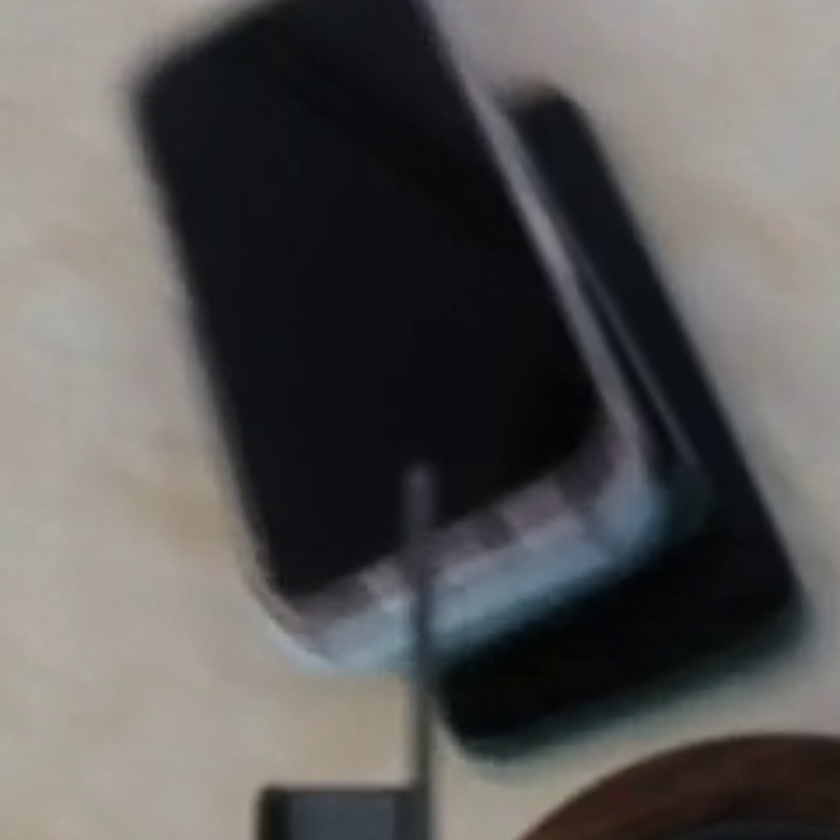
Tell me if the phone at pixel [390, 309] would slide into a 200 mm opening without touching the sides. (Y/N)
Y
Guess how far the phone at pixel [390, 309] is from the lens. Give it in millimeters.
333 mm
